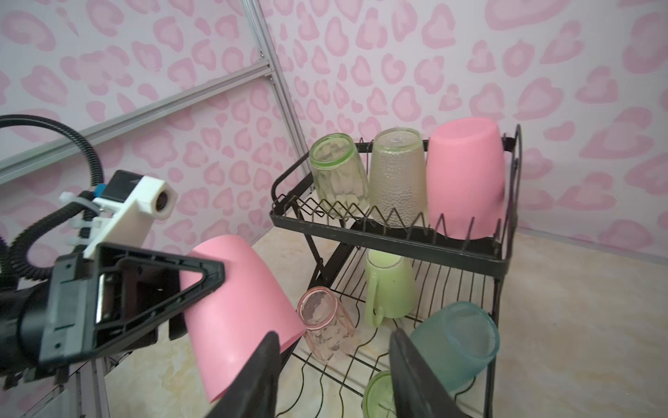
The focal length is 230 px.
What's the approach-axis offset to the translucent pink-orange cup located at (464, 155) from the fingertips (centimetres)? -> roughly 14.8 centimeters
What's the approach-axis offset to the teal cup located at (455, 338) from the fingertips (centimetres)? -> roughly 9.8 centimeters
What's the approach-axis offset to the dish rack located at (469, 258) from the fingertips (centimetres)? -> roughly 8.6 centimeters
What's the approach-axis offset to the yellow-green cup located at (390, 283) from the fingertips (centimetres)? -> roughly 20.3 centimeters
What move in the plane perpendicular to the gripper's axis makes the tool tip face the translucent pink-orange cup located at (464, 155) head-on (centimetres)? -> right by 12.4 centimeters, then up by 3.3 centimeters
